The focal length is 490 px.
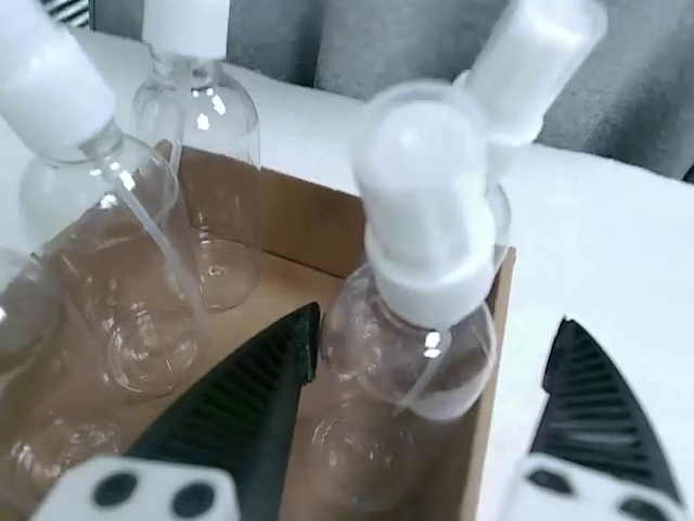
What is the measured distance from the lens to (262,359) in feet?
0.37

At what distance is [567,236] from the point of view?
0.29 metres

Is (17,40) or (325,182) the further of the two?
(325,182)

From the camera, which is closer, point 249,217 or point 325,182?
point 249,217

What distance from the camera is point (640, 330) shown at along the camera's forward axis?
250 mm

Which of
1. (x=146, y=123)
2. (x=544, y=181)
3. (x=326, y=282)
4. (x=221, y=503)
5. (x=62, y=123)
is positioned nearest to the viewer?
(x=221, y=503)

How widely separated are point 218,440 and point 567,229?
10.37 inches

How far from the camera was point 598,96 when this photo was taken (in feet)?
0.99

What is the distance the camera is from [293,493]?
171 mm

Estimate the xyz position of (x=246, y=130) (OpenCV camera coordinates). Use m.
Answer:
(-0.038, -0.044, 0.166)

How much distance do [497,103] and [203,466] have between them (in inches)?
3.38

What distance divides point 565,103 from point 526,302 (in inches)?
5.46

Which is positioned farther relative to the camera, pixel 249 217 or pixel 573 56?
pixel 249 217

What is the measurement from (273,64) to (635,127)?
0.25m

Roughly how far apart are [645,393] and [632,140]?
0.583 ft

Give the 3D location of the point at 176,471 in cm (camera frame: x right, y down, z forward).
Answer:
(-2.8, 3.2, 7.5)

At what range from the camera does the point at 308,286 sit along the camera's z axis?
0.23 metres

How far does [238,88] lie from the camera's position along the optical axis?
0.537ft

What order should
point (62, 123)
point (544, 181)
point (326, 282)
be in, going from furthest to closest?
1. point (544, 181)
2. point (326, 282)
3. point (62, 123)

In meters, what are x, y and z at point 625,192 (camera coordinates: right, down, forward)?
(0.181, -0.046, 0.331)

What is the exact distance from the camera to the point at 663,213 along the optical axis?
32.0 cm

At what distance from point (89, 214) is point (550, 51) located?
0.358 ft

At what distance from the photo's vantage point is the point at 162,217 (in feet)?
0.46
